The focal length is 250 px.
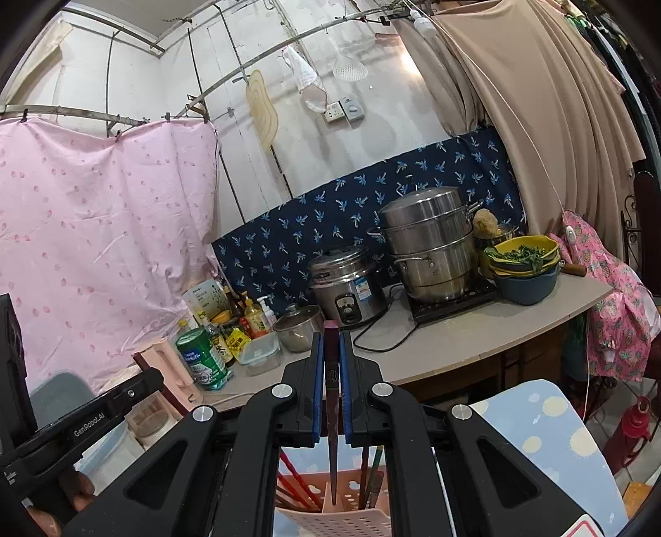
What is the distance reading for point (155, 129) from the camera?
814 mm

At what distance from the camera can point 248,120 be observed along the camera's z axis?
1095 millimetres

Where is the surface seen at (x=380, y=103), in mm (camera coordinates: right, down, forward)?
(229, -820, 993)

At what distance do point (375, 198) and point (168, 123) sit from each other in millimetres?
1043

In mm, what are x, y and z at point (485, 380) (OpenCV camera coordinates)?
(491, 329, 668)

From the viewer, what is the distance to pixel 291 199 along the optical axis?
42.18 inches

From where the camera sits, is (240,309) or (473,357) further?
(240,309)

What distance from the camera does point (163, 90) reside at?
1030mm

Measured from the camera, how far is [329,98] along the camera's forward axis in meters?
1.016

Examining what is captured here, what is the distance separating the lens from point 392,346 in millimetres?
698

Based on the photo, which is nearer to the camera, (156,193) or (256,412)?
(256,412)

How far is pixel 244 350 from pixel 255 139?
1.003m

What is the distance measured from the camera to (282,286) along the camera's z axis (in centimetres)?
124.8

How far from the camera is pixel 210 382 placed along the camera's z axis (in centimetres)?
76.7

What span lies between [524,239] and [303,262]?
35.84 inches

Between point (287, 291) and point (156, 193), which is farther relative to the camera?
point (287, 291)

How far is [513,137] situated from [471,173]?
0.853ft
